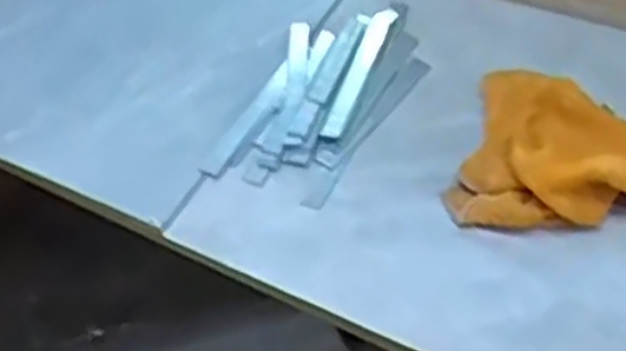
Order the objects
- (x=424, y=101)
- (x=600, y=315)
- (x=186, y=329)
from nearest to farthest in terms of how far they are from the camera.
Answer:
(x=600, y=315), (x=424, y=101), (x=186, y=329)

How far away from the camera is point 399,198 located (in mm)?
579

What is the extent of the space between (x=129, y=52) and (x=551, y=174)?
1.000 feet

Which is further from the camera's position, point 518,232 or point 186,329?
point 186,329

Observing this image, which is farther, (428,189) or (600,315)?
(428,189)

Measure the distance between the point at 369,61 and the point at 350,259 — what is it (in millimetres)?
154

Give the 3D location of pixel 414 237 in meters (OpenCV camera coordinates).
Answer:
(0.061, 0.037, 0.558)

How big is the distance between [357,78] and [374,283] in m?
0.155

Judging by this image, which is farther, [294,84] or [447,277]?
[294,84]

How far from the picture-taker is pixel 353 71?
0.629 m

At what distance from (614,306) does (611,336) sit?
0.75 inches

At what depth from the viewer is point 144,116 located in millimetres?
622

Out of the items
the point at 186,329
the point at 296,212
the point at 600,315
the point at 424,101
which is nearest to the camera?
the point at 600,315

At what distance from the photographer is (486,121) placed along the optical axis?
1.996 ft

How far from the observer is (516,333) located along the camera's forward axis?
51.0 centimetres

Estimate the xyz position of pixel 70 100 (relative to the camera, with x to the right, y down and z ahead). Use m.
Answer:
(-0.165, -0.051, 0.631)

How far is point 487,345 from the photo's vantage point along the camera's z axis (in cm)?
50.9

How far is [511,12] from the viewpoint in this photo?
0.680m

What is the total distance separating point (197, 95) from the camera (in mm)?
631

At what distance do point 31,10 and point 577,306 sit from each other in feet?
1.431

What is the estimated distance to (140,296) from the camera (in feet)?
3.691

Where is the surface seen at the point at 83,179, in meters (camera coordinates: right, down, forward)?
(-0.146, 0.003, 0.590)

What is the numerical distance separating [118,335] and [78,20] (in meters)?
0.558
